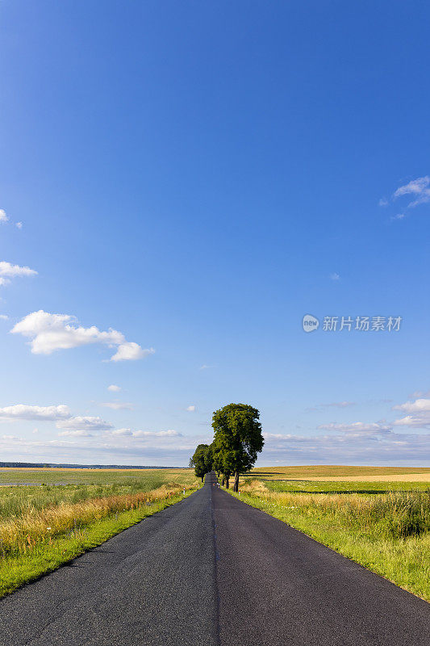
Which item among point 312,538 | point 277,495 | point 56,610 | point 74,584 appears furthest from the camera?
point 277,495

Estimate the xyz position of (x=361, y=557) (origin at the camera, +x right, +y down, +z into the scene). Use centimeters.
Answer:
(425, 683, 1111)

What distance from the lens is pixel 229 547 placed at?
1334cm

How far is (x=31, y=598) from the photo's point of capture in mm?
7840

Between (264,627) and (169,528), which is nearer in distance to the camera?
(264,627)

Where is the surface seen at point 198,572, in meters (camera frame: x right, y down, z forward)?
(-0.44, 6.43, 9.83)

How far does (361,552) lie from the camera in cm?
1148

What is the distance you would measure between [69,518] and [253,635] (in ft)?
43.8

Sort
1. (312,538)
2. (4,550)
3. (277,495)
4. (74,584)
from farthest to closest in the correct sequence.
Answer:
(277,495) → (312,538) → (4,550) → (74,584)

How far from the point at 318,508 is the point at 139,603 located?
16199 millimetres

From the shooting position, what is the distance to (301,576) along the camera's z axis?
9.46 m

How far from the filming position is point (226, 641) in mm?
5844

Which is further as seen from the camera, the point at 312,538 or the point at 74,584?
the point at 312,538

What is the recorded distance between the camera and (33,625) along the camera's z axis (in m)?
6.55

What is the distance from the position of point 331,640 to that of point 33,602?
573 centimetres

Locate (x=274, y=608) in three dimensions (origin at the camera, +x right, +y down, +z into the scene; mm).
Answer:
(1140, 5444, 7281)

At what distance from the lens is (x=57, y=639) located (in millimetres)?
5996

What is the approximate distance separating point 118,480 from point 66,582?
7660 cm

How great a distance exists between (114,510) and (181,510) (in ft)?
17.3

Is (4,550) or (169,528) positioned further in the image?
(169,528)

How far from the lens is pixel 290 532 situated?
639 inches

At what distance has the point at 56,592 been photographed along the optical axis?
8180mm

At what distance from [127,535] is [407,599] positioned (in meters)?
11.0
